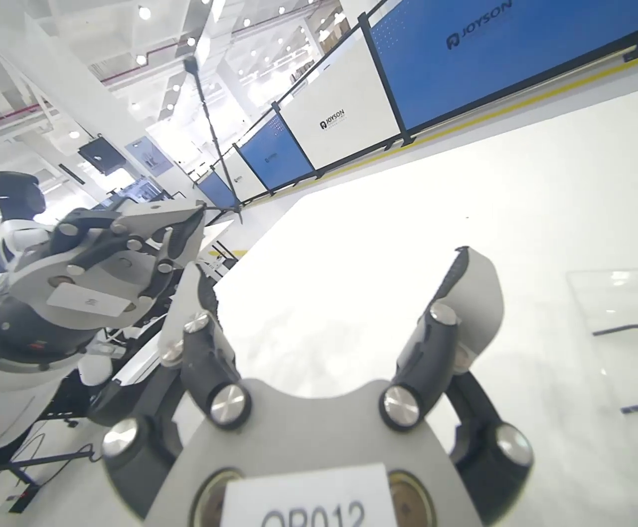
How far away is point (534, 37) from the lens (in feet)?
4.93

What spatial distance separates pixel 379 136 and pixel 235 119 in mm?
4322

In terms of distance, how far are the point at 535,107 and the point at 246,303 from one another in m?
2.23

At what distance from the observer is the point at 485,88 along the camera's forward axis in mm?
1824

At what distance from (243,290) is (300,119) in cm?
285.5

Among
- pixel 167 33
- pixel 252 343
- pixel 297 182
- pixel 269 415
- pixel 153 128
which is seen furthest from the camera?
pixel 153 128

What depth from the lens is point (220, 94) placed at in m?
5.04

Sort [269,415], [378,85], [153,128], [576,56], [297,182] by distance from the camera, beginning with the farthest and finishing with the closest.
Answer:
[153,128] > [297,182] > [378,85] > [576,56] > [269,415]

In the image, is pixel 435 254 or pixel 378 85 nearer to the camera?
pixel 435 254

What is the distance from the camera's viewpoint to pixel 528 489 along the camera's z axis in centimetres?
11.7

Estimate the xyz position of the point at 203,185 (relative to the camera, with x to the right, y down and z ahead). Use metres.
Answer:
(-2.418, -1.319, 4.490)

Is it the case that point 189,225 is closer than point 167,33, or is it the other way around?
point 189,225

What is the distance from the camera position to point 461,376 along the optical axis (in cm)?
7.8

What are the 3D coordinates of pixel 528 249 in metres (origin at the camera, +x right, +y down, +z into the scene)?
(0.193, -0.001, 0.214)

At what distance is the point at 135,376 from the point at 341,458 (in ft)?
5.63

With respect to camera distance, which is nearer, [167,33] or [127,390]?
[127,390]

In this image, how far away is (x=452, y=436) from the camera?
0.481 feet

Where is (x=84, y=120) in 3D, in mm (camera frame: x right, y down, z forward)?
(-3590, -1946, 3281)

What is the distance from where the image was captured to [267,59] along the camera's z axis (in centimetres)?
523.1

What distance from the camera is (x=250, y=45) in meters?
5.01

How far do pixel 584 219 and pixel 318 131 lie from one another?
9.736 feet

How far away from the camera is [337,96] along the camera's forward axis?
94.66 inches

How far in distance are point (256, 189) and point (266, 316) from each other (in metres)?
4.15
